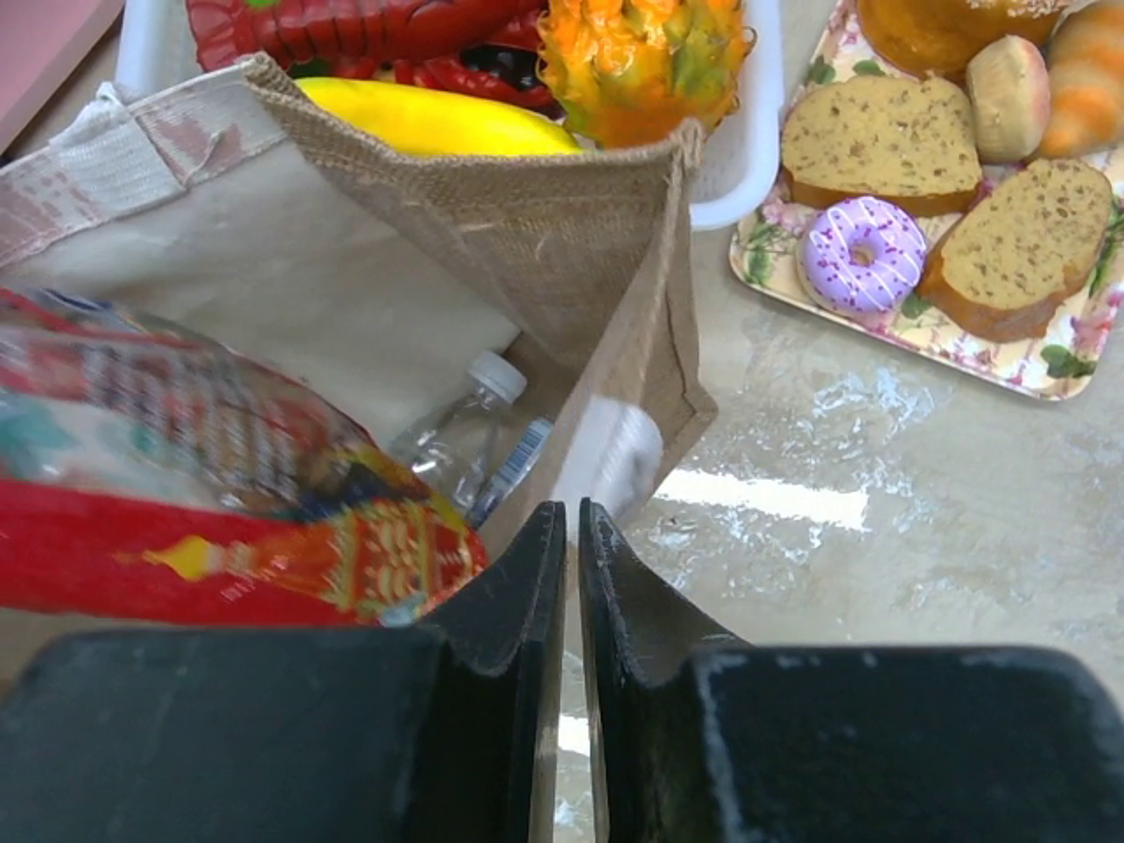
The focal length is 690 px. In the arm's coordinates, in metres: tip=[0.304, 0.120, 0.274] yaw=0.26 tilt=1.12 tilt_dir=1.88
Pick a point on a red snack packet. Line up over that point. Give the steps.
Red snack packet: pixel (153, 527)
Where the gripper would land: (569, 515)
Offset right in the image ≈ -0.110 m
Offset up in the image ≈ -0.001 m
Image right, in the arm's axes = (cos(yaw), sin(yaw)) = (cos(0.26), sin(0.26)) = (0.966, 0.257)
Image up, in the arm's axes = (-sin(yaw), cos(yaw)) = (-0.257, 0.966)
Move = offset right × image right + offset up × image up = -0.110 × (0.966, 0.257) + (-0.001) × (-0.257, 0.966) = (-0.106, -0.029) m
New position = tip + move = (0.304, 0.120) + (-0.106, -0.029) = (0.198, 0.091) m
Length of the move = √((-0.106)² + (-0.029)²) = 0.110 m
Lined up already (within 0.02 m)? 0.110 ≥ 0.02, so no
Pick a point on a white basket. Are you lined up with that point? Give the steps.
White basket: pixel (158, 48)
Where the gripper would land: (569, 515)
Offset right in the image ≈ -0.248 m
Offset up in the image ≈ 0.280 m
Image right, in the arm's axes = (cos(yaw), sin(yaw)) = (cos(0.26), sin(0.26)) = (0.966, 0.257)
Image up, in the arm's axes = (-sin(yaw), cos(yaw)) = (-0.257, 0.966)
Move = offset right × image right + offset up × image up = -0.248 × (0.966, 0.257) + 0.280 × (-0.257, 0.966) = (-0.312, 0.207) m
New position = tip + move = (0.304, 0.120) + (-0.312, 0.207) = (-0.008, 0.327) m
Length of the move = √((-0.312)² + 0.207²) = 0.374 m
Lined up (within 0.02 m)? 0.374 ≥ 0.02, so no
